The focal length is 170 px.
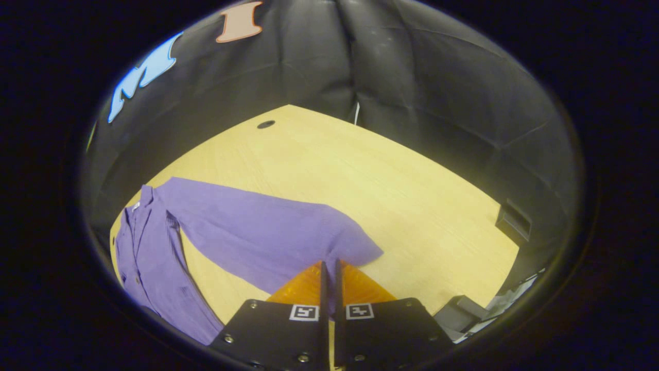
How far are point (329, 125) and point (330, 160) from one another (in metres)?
0.145

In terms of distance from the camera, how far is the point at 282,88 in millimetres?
465

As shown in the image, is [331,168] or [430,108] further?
[430,108]

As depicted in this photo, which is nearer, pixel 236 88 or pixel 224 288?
pixel 224 288

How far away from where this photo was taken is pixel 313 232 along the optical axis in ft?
0.569

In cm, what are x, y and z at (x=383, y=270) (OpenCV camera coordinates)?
(5.2, 9.0, 13.9)

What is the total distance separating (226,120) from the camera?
0.429 metres

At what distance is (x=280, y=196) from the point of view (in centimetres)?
21.7

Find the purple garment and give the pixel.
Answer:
(149, 257)

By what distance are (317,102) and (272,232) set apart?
562 millimetres

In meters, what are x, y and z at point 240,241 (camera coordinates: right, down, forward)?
(-0.109, 0.071, 0.170)

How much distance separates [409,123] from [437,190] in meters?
0.368

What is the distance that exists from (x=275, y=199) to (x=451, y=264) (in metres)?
0.236

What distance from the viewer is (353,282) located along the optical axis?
0.329 feet

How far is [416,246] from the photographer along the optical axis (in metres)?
0.150

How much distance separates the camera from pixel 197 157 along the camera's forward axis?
34.1 cm

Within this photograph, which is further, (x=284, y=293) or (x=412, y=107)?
(x=412, y=107)

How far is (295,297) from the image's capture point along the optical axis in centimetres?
8.1
